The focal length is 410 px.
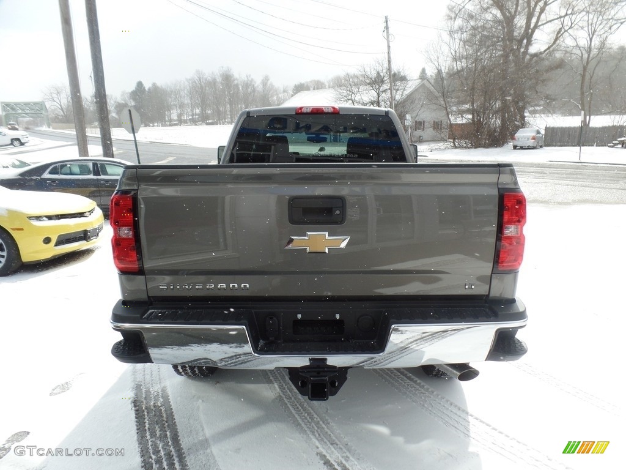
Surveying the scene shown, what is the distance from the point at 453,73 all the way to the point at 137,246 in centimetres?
4014

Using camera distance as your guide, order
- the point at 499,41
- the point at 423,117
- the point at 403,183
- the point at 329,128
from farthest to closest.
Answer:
the point at 423,117 → the point at 499,41 → the point at 329,128 → the point at 403,183

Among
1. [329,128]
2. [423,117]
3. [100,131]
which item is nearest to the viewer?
[329,128]

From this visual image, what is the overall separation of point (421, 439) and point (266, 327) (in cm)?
125

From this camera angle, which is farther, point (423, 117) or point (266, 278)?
point (423, 117)

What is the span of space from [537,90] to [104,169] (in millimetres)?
35694

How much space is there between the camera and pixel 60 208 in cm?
631

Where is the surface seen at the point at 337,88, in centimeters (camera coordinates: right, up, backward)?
(280, 1696, -4709)

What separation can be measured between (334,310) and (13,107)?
69623mm

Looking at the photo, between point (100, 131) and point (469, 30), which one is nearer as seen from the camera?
point (100, 131)

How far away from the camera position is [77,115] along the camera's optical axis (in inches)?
520

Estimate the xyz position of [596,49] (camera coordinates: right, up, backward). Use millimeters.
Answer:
(27354, 17912, -39250)

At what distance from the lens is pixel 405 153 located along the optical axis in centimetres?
388

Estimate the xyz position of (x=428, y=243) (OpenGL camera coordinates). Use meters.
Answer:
(0.62, -0.04, -2.19)

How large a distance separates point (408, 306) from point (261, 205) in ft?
3.21

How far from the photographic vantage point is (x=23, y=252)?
5.95 metres

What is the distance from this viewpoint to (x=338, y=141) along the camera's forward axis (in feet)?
13.1

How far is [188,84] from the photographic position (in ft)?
214

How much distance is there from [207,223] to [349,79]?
45778 millimetres

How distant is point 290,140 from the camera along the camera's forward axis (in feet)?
13.1

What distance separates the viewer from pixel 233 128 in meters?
3.99

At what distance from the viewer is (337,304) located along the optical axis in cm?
227

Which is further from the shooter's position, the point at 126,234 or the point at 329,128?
the point at 329,128
